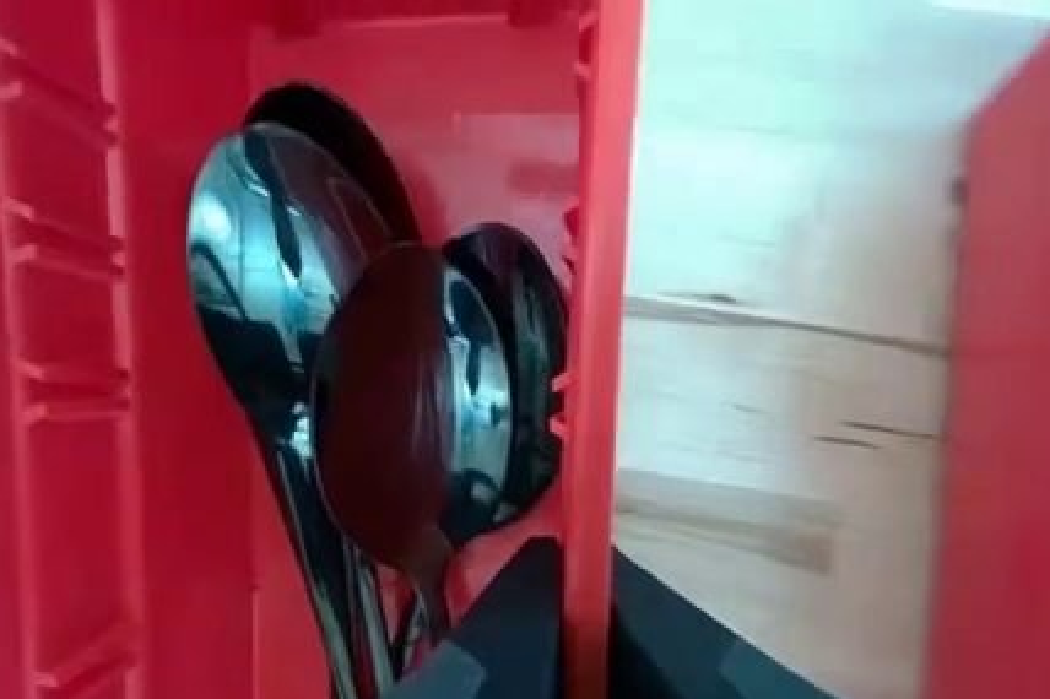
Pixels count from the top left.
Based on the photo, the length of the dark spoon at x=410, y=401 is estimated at 0.061 m.
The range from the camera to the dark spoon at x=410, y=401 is 0.142 m.
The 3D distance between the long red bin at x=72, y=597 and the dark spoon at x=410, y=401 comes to 0.065 m.
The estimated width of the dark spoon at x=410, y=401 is 0.035 m.
